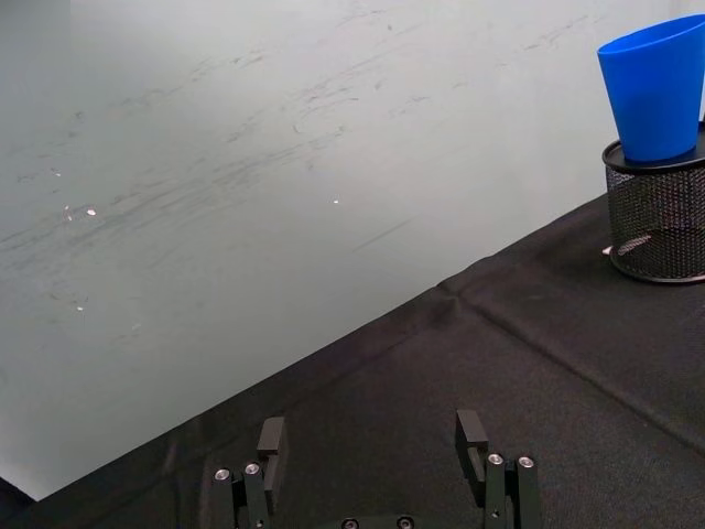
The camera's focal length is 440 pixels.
If I'm looking through this camera, how far away is pixel (378,348) (cm)? A rough figure will do. Answer in JSON.
Answer: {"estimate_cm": 39}
If I'm looking through this camera, how far away is pixel (253,248) (cm)? A rough figure will do. Answer in JSON.
Answer: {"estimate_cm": 68}
If I'm looking through this camera, how far away is pixel (402,428) (cm)? A rough figure will do. Answer in JSON.
Answer: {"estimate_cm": 30}
If I'm looking through this camera, how far away is pixel (43,234) (cm)? A rough figure will do. Answer in JSON.
Answer: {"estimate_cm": 57}
